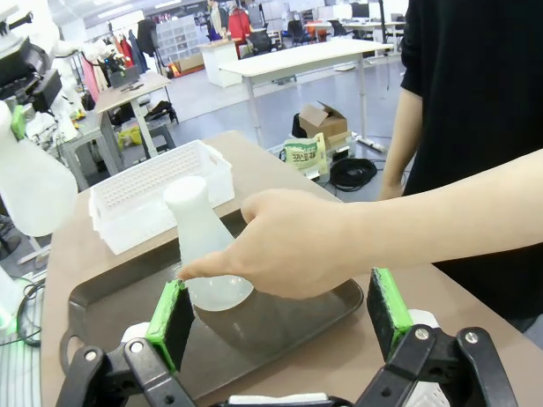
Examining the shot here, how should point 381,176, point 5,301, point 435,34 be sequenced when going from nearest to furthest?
point 435,34
point 5,301
point 381,176

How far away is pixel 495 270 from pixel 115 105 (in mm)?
2263

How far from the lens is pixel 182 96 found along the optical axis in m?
5.29

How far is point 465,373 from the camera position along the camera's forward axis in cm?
7.4

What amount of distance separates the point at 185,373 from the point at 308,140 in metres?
1.84

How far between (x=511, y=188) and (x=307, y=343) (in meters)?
0.28

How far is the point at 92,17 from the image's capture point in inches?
191.58

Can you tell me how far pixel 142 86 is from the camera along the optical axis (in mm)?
2253

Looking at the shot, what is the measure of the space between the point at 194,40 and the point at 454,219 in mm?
6848

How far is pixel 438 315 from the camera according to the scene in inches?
13.67

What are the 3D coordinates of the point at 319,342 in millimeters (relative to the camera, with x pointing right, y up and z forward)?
(57, -166, 357)

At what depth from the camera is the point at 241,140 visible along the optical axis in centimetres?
88.8

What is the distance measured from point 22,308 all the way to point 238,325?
675 millimetres

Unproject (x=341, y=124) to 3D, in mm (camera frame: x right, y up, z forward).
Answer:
(501, 567, 2216)

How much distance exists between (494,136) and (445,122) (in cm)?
7.4

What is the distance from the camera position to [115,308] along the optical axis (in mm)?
445

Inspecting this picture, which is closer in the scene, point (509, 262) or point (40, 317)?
point (509, 262)

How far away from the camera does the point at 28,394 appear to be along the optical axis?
1.448 feet

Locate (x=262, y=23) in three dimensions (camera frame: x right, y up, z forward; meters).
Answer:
(-0.201, 3.804, 6.029)

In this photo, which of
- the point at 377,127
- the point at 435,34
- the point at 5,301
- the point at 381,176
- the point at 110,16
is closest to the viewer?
the point at 435,34

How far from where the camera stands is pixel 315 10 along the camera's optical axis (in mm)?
6174

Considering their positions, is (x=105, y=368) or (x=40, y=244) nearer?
(x=105, y=368)
